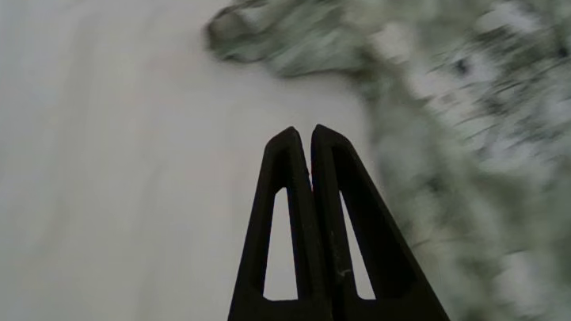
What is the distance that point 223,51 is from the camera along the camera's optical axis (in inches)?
17.83

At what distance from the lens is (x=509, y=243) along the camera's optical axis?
0.361 m

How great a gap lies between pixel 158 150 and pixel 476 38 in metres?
0.299

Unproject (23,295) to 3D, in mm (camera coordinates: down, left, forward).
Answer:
(92, 180, 338)

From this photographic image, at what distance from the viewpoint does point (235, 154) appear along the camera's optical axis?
40.3 centimetres

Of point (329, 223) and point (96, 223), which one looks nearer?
point (329, 223)

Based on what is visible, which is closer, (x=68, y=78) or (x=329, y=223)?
(x=329, y=223)

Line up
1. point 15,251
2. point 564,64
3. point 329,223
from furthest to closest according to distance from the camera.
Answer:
1. point 564,64
2. point 15,251
3. point 329,223

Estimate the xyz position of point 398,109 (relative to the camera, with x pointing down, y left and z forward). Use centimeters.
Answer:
(-3.8, -8.5, 38.9)

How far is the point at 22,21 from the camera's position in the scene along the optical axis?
1.546 feet

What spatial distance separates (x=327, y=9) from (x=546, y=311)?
0.287 meters

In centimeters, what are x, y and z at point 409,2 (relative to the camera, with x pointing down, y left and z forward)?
(-14.6, -11.4, 47.9)

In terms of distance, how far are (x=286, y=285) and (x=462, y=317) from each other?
116 millimetres

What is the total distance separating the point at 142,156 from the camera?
0.400 metres

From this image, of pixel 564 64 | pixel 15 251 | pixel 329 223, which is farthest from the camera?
pixel 564 64

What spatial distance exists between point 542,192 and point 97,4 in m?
0.425

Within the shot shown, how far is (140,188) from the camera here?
38.5 cm

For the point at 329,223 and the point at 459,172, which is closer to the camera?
the point at 329,223

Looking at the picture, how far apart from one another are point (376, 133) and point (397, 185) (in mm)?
50

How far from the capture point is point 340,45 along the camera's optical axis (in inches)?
16.74

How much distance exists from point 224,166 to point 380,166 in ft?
0.390

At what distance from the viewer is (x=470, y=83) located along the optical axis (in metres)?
0.441

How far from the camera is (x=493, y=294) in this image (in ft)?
1.126
